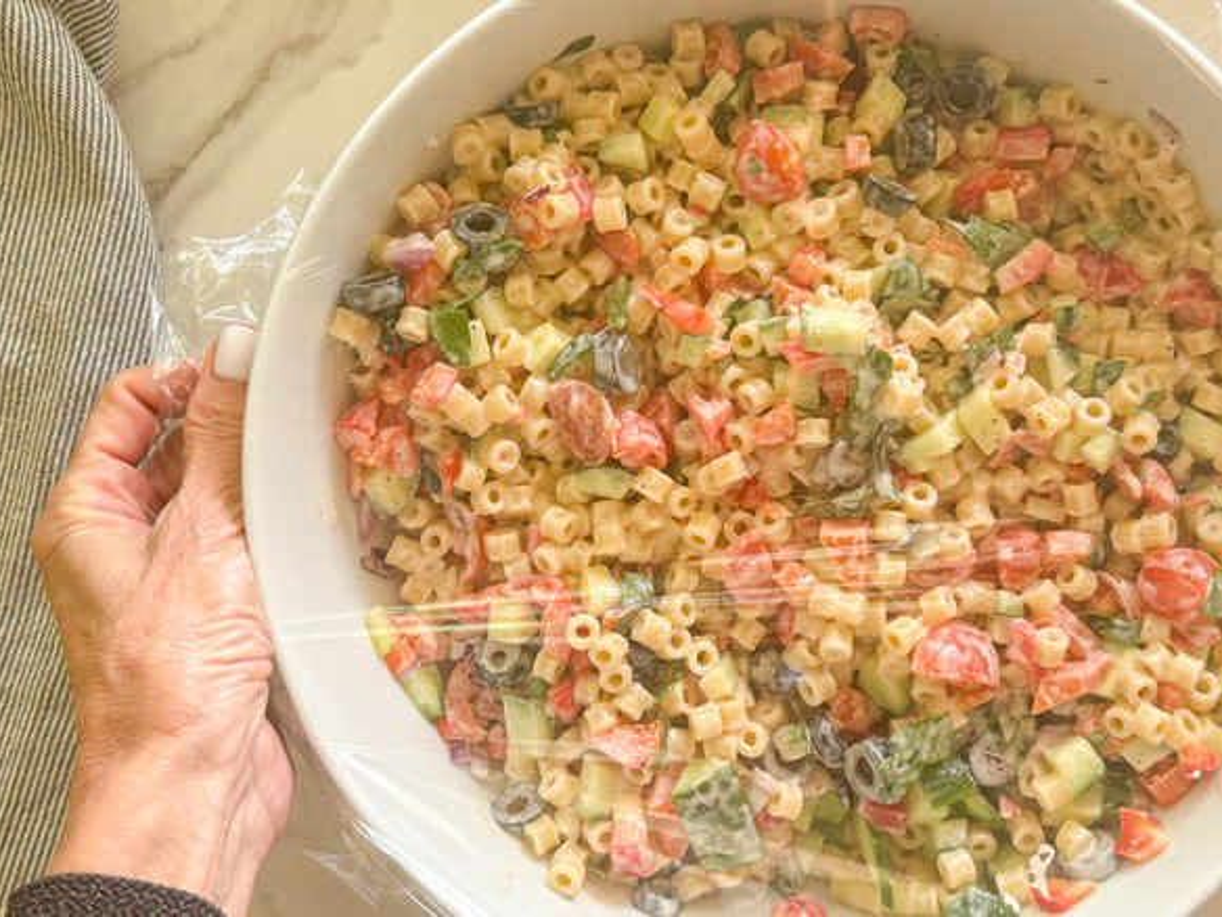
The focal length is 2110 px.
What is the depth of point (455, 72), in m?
0.527
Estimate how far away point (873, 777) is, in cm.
54.0
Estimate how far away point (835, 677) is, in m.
0.547
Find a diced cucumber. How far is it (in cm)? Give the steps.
Pixel: (716, 815)
Endpoints: (697, 758), (735, 865)
Size in the image = √((735 - 697)² + (865 - 758)²) = 114 px
Actual size ≈ 2.9 cm
Distance = focal length × actual size / size in the image = 2110 × 2.9 / 114 = 53.7 cm
